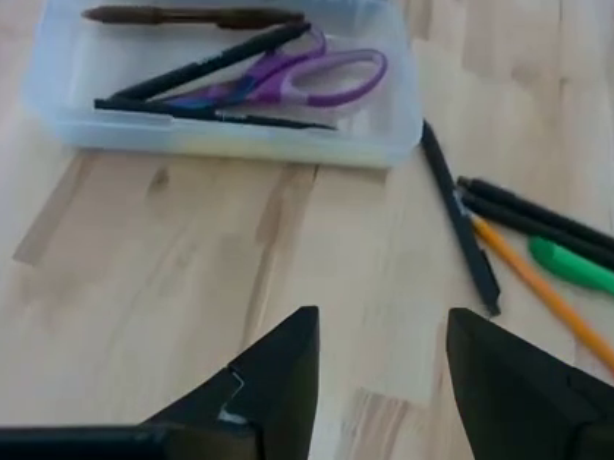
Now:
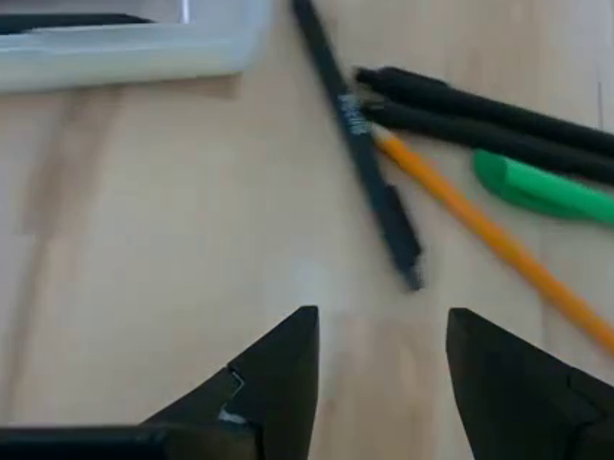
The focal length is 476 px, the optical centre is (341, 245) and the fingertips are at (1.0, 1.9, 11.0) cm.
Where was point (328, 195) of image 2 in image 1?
[440, 250]
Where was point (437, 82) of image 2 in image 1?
[507, 192]
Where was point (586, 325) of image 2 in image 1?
[605, 359]
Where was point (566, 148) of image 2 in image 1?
[591, 245]
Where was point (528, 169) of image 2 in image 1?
[566, 252]
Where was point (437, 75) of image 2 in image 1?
[507, 188]
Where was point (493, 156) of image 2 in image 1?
[544, 241]
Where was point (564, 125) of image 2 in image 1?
[589, 230]
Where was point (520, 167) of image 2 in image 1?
[562, 250]
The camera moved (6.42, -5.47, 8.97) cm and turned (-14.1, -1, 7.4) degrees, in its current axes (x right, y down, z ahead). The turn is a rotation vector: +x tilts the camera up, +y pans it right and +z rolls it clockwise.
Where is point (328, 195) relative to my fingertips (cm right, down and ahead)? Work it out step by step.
Same point in image 1: (440, 250)
Lens distortion: small
Corrected for the turn = (440, 250) rotated by (14.1, 1, -7.4) degrees = (444, 117)
Disparity in x = 444 − 328 = 116 px
Pixels from centre = 444 − 341 = 103 px
Depth = (focal length × move right − pixels from centre × move ahead) ÷ disparity = (476 × 6.42 − 103 × 8.97) ÷ 116 = (3055.92 − 923.91) ÷ 116 = 2132.01 ÷ 116 = 18.4 cm
Right of the camera = (x − centre x) × depth ÷ focal length = (328 − 341) × 18.4 ÷ 476 = -0.5 cm
Down from the camera = (y − centre y) × depth ÷ focal length = (195 − 245) × 18.4 ÷ 476 = -1.9 cm
Offset = (right, down, depth) − fingertips = (-0.5, -1.9, 18.4) − (1.0, 1.9, 11.0) = (-1.5, -3.8, 7.4) cm
Between the fingers? no
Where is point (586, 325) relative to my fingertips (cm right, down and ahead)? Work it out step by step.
Same point in image 1: (605, 359)
Lens distortion: small
Corrected for the turn = (605, 359) rotated by (14.1, 1, -7.4) degrees = (616, 206)
Disparity in y = 206 − 325 = -119 px
Pixels from centre = 206 − 245 = -39 px
Depth = (focal length × move down − pixels from centre × move ahead) ÷ disparity = (476 × (-5.47) − (-39) × 8.97) ÷ (-119) = (-2603.72 − (-349.83)) ÷ (-119) = -2253.89 ÷ (-119) = 18.9 cm
Right of the camera = (x − centre x) × depth ÷ focal length = (586 − 341) × 18.9 ÷ 476 = 9.7 cm
Down from the camera = (y − centre y) × depth ÷ focal length = (325 − 245) × 18.9 ÷ 476 = 3.2 cm
Offset = (right, down, depth) − fingertips = (9.7, 3.2, 18.9) − (1.0, 1.9, 11.0) = (8.7, 1.3, 7.9) cm
Between the fingers? no
